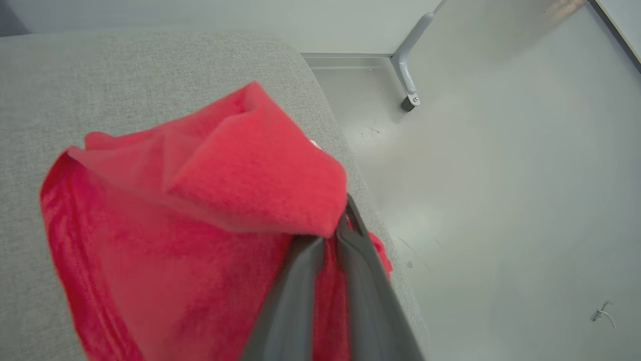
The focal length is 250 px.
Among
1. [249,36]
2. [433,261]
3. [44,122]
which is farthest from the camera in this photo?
[433,261]

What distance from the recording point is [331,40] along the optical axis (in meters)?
0.701

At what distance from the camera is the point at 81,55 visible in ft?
0.734

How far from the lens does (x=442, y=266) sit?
63.7 cm

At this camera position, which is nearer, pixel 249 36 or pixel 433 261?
pixel 249 36

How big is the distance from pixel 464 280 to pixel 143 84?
2.499 ft

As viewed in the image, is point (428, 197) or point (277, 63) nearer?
point (277, 63)

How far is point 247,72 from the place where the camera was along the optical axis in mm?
291

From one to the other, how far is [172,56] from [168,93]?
5.1cm

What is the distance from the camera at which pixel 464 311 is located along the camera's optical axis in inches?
23.69

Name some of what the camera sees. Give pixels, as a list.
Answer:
- garment (201, 201)

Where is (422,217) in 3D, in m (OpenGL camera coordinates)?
(0.286, -0.107, -0.683)

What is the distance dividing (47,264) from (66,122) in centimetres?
11.4

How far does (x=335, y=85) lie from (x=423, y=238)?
0.499 m

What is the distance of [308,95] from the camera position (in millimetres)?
316

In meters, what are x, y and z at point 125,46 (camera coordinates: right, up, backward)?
(-0.197, 0.134, -0.244)

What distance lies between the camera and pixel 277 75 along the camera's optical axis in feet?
1.013

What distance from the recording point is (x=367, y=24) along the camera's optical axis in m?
0.666
